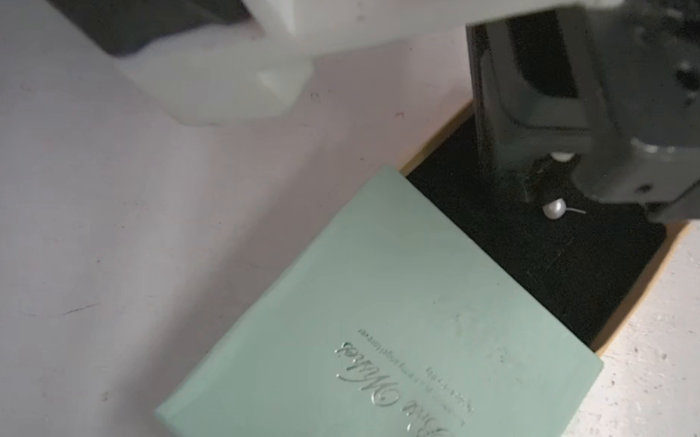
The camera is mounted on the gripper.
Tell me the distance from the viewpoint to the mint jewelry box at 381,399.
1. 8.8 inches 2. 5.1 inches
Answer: 2
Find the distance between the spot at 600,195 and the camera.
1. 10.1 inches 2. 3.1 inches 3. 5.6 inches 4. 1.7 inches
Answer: 2
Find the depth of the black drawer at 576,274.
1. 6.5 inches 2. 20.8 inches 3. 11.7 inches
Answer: 1
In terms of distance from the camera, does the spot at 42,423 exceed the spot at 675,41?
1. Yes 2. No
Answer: 1
